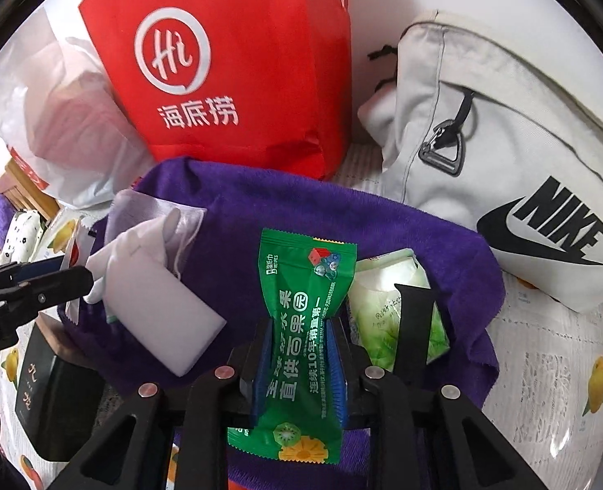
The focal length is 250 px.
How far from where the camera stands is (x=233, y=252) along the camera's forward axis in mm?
208

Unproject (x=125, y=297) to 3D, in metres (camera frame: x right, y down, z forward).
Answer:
(-0.119, 0.034, 0.138)

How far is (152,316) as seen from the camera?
0.454 feet

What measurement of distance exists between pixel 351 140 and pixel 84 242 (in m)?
0.284

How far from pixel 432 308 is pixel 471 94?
14.7 centimetres

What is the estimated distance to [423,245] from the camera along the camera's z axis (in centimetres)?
17.0

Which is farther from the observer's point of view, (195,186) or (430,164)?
(195,186)

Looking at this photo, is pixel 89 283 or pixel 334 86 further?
pixel 334 86

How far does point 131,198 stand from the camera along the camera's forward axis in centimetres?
21.7

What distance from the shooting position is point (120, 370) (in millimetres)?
135

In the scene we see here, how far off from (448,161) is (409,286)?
91 millimetres

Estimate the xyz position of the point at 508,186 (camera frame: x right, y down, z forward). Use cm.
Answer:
(13.8, -4.2, 12.5)

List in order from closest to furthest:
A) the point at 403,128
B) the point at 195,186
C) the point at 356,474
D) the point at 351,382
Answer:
the point at 351,382 < the point at 356,474 < the point at 403,128 < the point at 195,186

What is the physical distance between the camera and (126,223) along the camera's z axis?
206 mm

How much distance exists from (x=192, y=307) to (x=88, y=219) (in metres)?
0.292

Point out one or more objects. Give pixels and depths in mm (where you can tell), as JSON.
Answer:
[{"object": "dark green box", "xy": [47, 391]}, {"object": "white glove", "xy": [138, 251], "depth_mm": 150}, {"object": "purple towel", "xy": [376, 227], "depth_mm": 188}, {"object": "pale green tissue pack", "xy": [381, 309], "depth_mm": 145}, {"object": "grey Nike bag", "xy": [500, 145], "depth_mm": 119}, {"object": "green wet-wipe packet", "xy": [304, 309], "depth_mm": 122}]

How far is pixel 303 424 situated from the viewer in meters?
0.090

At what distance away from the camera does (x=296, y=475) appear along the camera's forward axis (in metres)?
0.103
